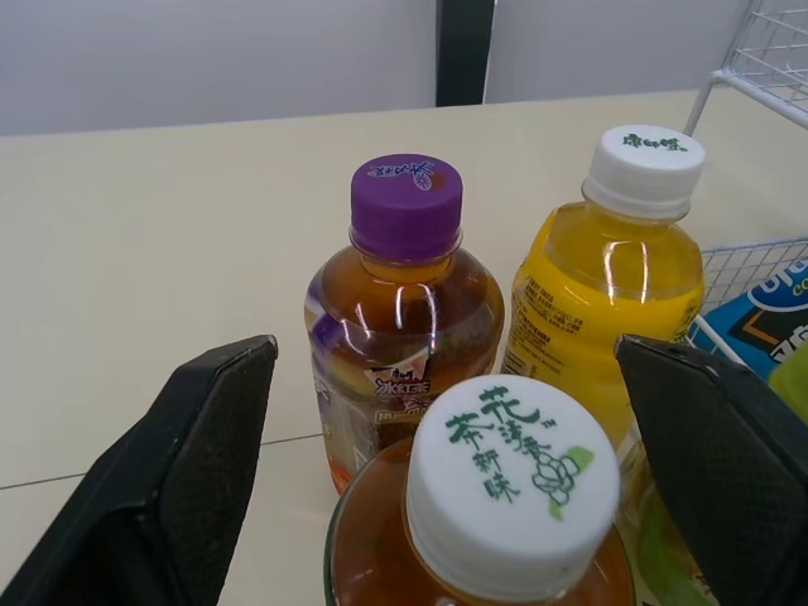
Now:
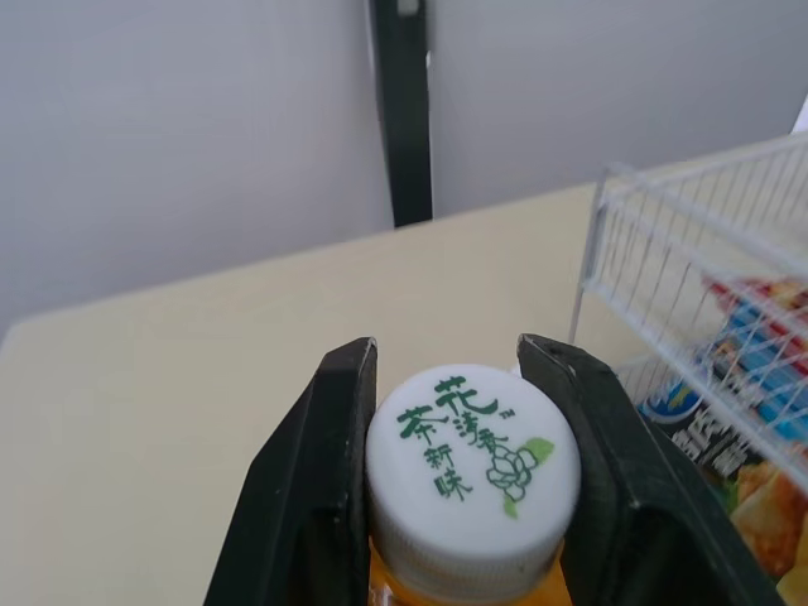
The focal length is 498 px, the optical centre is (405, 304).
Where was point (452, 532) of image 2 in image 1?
moved
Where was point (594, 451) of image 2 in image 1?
on the gripper
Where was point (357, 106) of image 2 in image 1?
out of view
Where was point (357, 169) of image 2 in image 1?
[404, 31]
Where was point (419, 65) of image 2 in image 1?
out of view
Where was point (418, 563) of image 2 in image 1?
on the gripper
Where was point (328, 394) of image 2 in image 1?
on the gripper
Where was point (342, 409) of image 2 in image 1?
on the gripper
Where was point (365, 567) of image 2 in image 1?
on the gripper
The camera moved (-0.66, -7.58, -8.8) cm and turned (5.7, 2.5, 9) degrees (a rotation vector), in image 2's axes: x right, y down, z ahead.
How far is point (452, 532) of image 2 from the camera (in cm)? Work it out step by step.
Same point in image 1: it moved, so can't triangulate
Depth by eye ~ 6.1 cm
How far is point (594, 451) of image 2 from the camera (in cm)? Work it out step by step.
Same point in image 1: it moves with the camera, so can't triangulate
Depth by eye ~ 6.4 cm
